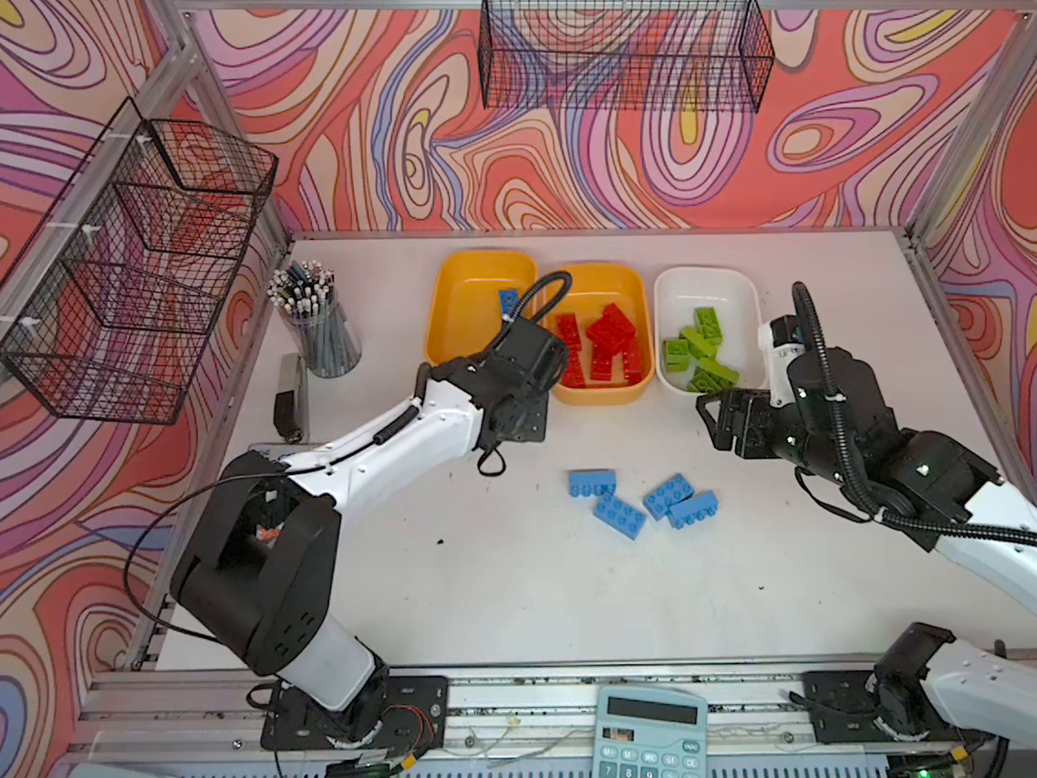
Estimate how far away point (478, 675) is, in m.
0.78
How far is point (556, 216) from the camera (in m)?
1.27
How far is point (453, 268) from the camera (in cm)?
112.3
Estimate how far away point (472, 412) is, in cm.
59.5
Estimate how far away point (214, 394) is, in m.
1.06
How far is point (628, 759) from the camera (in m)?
0.70
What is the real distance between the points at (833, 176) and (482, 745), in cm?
102.0
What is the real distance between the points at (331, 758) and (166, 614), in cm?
29.2
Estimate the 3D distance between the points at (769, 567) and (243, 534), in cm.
63.1
